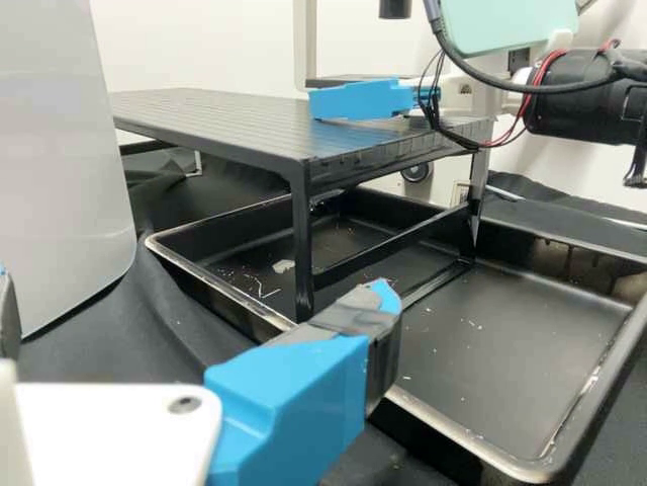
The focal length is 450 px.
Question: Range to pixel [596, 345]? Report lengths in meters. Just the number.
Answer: 0.349

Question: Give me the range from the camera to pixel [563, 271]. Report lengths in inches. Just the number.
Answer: 16.9

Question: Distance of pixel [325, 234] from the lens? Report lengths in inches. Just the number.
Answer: 21.3

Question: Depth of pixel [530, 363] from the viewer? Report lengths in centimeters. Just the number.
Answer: 32.9

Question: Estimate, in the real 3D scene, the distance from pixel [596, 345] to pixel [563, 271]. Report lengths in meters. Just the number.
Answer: 0.097

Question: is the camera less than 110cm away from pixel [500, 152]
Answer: yep

